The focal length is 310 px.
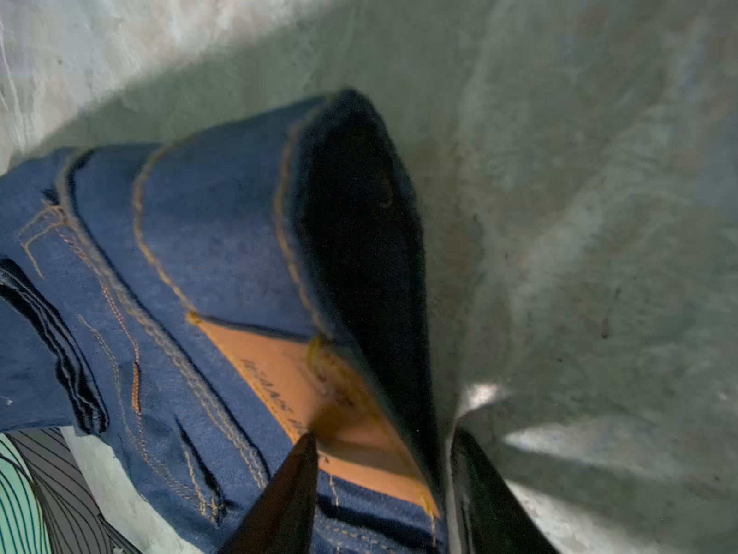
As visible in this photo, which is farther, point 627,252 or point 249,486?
point 249,486

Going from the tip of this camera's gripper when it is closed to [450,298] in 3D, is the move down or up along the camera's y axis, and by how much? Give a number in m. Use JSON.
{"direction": "up", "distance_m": 0.044}

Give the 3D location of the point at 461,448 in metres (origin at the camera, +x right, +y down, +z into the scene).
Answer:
(0.025, 0.042, 0.082)

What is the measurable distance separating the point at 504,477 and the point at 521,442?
14mm

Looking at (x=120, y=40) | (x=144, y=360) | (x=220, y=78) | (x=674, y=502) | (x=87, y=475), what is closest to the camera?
(x=674, y=502)

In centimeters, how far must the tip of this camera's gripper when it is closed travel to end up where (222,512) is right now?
13.0

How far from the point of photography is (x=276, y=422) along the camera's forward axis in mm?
113

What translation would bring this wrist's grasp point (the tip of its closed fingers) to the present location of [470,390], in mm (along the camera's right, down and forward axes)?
(25, -19, -8)

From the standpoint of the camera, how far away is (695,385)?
0.191 feet

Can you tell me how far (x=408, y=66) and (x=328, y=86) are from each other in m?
0.024

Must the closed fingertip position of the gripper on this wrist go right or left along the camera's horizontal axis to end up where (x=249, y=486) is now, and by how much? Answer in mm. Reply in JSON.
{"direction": "left", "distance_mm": 57}

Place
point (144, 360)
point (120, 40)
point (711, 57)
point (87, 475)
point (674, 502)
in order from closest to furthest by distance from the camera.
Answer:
1. point (711, 57)
2. point (674, 502)
3. point (120, 40)
4. point (144, 360)
5. point (87, 475)

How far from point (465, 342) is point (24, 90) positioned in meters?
0.291

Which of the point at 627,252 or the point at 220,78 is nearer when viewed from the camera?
the point at 627,252

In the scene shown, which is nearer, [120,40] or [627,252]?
[627,252]

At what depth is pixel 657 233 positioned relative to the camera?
0.180 ft

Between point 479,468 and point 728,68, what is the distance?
0.275 feet

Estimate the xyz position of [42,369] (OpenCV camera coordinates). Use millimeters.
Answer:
(-255, 67, 257)

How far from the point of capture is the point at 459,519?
8.9 cm

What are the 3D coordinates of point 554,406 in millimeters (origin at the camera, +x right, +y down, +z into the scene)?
(46, 30, 75)

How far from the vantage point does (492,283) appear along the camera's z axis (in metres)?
0.075

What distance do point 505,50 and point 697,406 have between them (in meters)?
0.076

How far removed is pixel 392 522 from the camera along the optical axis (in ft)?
0.326

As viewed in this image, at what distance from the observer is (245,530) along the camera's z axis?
0.064 m

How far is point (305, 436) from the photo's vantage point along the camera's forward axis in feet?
0.306

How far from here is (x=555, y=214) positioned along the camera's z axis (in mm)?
63

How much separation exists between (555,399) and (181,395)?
146mm
